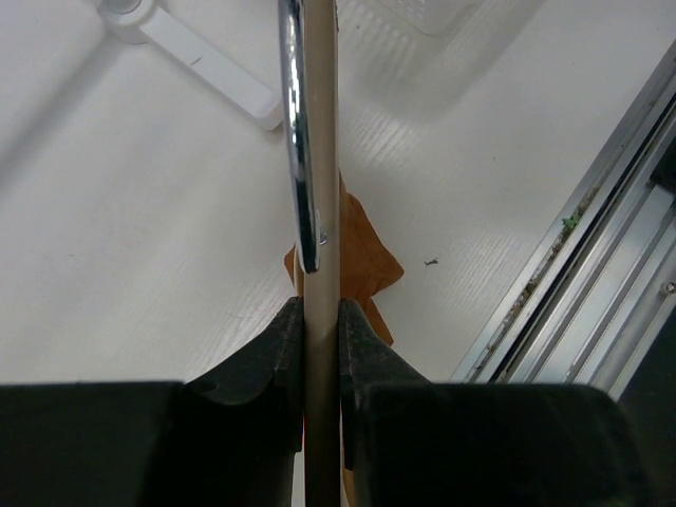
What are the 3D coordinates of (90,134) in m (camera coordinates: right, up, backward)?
(-0.234, 0.117, -0.382)

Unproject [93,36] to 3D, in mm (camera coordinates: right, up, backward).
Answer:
(-238, 214, -393)

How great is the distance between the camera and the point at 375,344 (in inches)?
3.84

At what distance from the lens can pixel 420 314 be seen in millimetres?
369

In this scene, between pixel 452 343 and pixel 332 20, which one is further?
pixel 452 343

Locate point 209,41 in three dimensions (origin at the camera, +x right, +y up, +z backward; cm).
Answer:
(-12.6, 20.9, -39.4)

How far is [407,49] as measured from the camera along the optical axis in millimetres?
396

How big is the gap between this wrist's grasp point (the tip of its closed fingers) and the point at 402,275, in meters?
0.23

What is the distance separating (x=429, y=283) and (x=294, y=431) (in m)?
0.29

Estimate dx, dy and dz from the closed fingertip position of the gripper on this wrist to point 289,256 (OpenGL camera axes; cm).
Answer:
(-4.0, 1.9, -22.0)

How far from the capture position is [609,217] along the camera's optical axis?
38.2cm

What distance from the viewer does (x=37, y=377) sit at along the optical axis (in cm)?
35.8

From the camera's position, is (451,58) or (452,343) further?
(451,58)

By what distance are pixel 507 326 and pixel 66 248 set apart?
40.6 cm

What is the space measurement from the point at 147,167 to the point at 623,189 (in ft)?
1.47

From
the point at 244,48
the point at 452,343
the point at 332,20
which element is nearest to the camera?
the point at 332,20

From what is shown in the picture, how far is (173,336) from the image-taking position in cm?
36.3

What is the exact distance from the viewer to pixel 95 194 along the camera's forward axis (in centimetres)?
37.6

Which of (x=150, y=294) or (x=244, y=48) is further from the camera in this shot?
(x=244, y=48)

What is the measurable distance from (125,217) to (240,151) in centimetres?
12.1

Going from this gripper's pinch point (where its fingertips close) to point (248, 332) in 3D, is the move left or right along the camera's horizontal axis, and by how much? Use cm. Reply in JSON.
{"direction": "left", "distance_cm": 7.6}

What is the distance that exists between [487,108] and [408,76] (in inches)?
3.20

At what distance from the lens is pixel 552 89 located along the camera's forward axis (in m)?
0.39

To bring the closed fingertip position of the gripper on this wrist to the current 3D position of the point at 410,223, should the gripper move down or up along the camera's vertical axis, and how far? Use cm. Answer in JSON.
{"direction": "up", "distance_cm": 4.9}

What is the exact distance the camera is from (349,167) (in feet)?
1.25

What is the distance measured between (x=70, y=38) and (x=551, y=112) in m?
0.47

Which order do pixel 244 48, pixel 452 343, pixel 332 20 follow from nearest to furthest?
1. pixel 332 20
2. pixel 452 343
3. pixel 244 48
